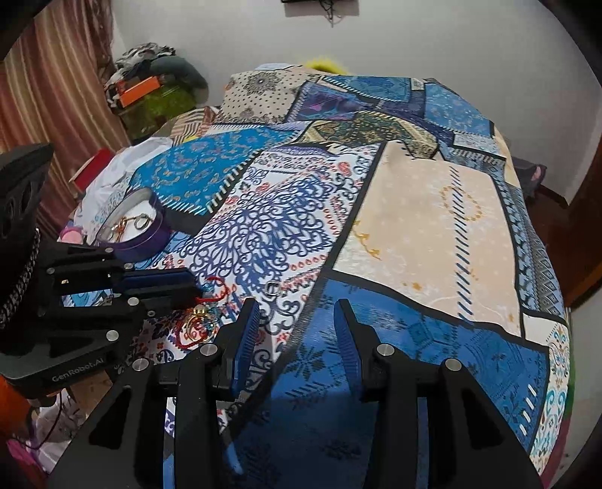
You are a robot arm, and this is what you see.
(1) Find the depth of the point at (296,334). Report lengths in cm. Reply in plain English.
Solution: The point at (296,334) has a depth from the camera of 12.4cm.
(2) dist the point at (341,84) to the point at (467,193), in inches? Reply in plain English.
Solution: The segment joining the point at (341,84) and the point at (467,193) has a length of 20.8in.
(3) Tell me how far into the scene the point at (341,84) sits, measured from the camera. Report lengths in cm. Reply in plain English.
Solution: The z-distance from the camera to the point at (341,84) is 53.9cm.
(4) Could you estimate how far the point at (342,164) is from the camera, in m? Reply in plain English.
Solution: The estimated depth of the point at (342,164) from the camera is 0.206m.
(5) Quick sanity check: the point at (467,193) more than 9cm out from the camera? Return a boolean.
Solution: True
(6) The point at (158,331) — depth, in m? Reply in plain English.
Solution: The distance between the lens and the point at (158,331) is 0.133m.
